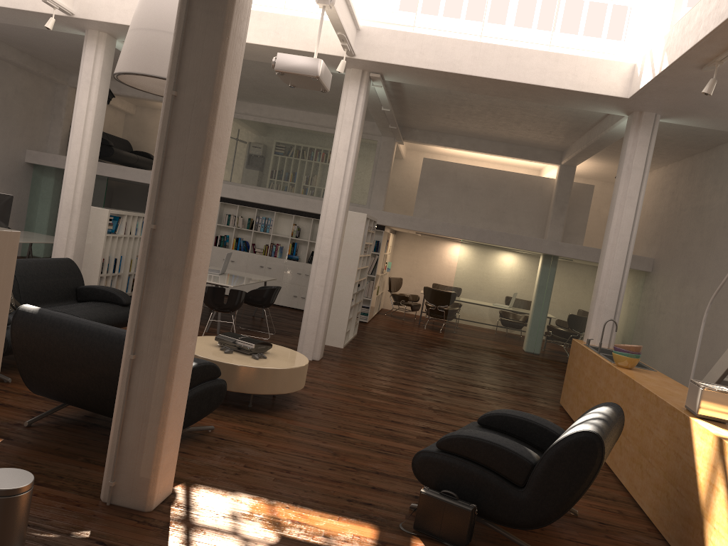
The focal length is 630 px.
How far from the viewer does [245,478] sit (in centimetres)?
549

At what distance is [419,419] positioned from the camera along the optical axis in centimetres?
835

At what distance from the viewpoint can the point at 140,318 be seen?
14.9 ft

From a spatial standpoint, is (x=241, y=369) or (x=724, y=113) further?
(x=724, y=113)

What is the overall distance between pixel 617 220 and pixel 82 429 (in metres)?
8.32

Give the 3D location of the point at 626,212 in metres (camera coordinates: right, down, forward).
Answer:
(4.22, -0.98, 10.12)

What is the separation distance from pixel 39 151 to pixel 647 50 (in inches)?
601

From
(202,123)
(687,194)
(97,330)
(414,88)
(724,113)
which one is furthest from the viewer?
(687,194)

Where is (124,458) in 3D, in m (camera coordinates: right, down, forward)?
(-1.75, 1.35, 4.60)

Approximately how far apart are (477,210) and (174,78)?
44.6 feet

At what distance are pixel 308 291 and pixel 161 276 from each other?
639cm

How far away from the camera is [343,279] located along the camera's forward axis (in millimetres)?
12469

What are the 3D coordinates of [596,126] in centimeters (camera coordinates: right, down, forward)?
(474, -298, 1287)

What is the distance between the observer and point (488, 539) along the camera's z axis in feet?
16.9

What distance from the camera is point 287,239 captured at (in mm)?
17255

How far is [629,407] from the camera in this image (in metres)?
7.33

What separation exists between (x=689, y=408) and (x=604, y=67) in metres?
5.61

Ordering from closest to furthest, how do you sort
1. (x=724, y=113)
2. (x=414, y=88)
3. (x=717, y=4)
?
(x=717, y=4) < (x=724, y=113) < (x=414, y=88)

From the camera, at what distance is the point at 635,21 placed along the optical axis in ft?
34.2

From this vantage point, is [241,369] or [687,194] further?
[687,194]

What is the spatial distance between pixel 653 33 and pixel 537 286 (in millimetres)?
7891

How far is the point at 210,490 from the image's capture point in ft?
16.9
